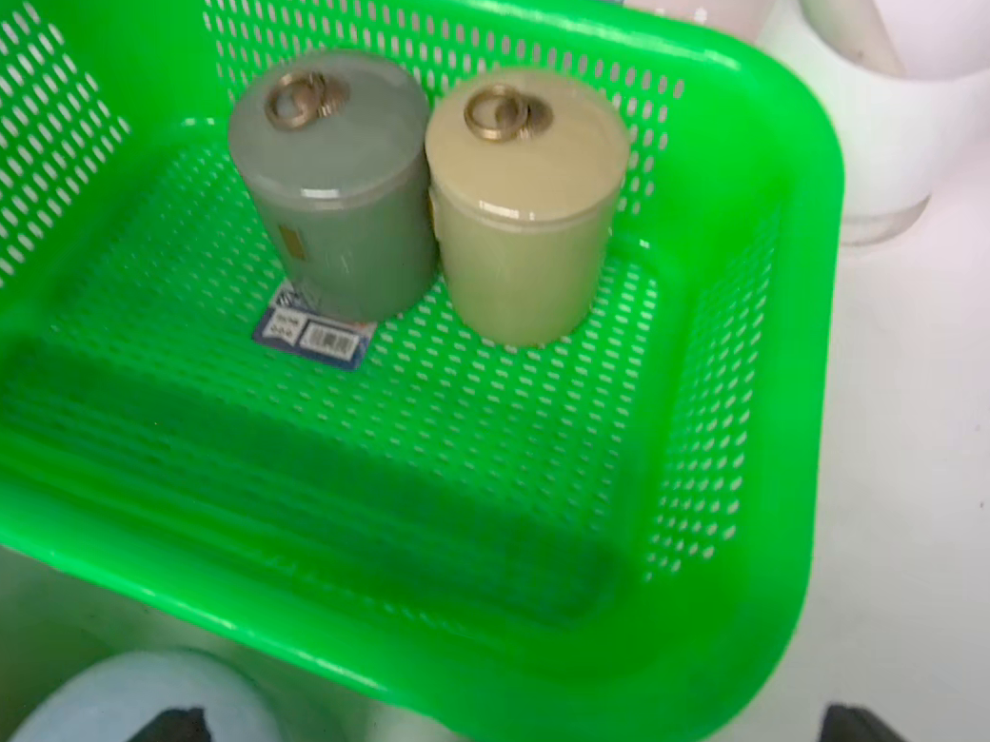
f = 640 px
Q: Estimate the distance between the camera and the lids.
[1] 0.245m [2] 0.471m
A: 1
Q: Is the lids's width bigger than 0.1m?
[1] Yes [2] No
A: 2
